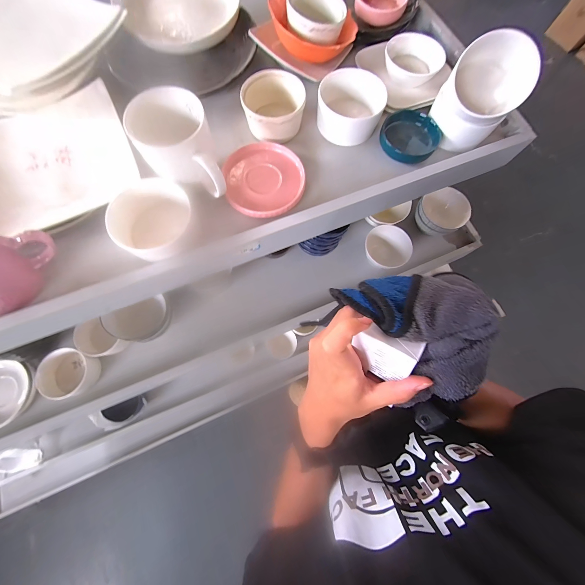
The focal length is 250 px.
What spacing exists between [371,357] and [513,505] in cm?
17.0

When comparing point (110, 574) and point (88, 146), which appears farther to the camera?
point (110, 574)

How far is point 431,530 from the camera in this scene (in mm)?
233

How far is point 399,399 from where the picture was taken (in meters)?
0.215

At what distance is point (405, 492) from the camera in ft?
0.948

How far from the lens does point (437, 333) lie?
0.197m

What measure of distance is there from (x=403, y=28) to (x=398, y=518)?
2.471ft

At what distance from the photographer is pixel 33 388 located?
54.2cm

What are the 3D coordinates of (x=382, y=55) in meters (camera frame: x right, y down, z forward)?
(0.152, -0.402, 0.422)

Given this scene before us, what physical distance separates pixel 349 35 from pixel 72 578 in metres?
2.288

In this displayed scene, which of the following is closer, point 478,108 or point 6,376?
point 478,108

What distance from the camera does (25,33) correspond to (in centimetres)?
37.1

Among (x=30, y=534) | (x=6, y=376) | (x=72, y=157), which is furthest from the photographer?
(x=30, y=534)

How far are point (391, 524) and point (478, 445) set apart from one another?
0.136m

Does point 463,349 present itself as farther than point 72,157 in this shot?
No

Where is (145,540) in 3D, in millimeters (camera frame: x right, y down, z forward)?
(-765, 1288, 1296)

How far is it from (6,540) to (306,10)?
227.8 cm

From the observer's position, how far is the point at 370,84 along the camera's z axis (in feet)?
1.229

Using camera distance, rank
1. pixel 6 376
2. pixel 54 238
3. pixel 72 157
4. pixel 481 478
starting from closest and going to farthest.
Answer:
pixel 481 478 → pixel 54 238 → pixel 72 157 → pixel 6 376

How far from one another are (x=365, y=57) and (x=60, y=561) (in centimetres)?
227.3

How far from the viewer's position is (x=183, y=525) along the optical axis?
1.315 metres

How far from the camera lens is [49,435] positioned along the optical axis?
85.2 centimetres

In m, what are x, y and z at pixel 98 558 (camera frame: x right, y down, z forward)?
(-0.973, 1.333, 1.248)
